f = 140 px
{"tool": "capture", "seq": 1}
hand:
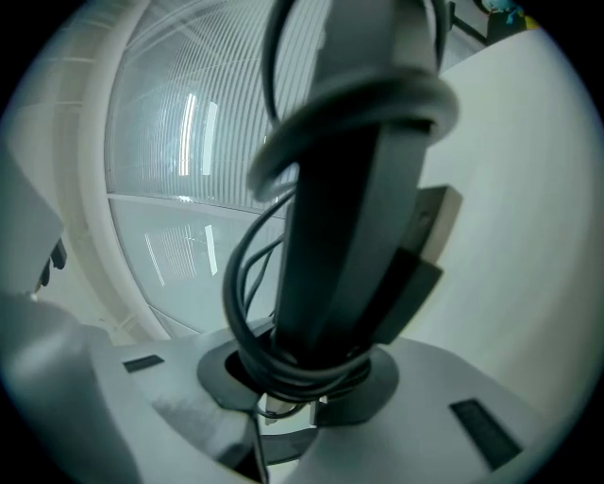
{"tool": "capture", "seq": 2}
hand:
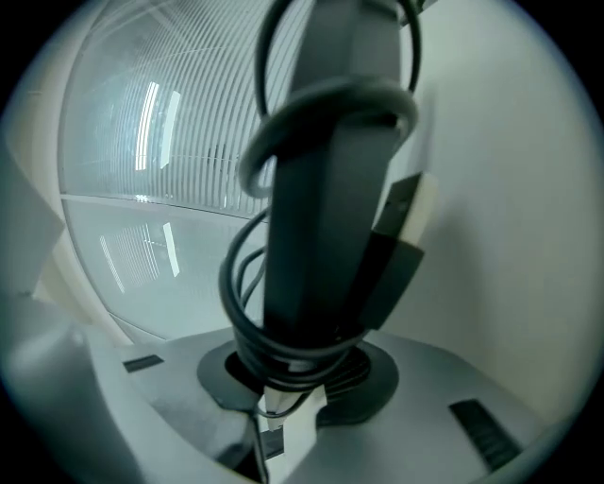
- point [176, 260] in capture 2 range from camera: 45.3 centimeters
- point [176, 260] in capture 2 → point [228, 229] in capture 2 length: 28.8 centimeters
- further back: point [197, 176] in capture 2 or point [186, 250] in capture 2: point [186, 250] in capture 2
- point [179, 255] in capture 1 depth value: 58.4 centimeters
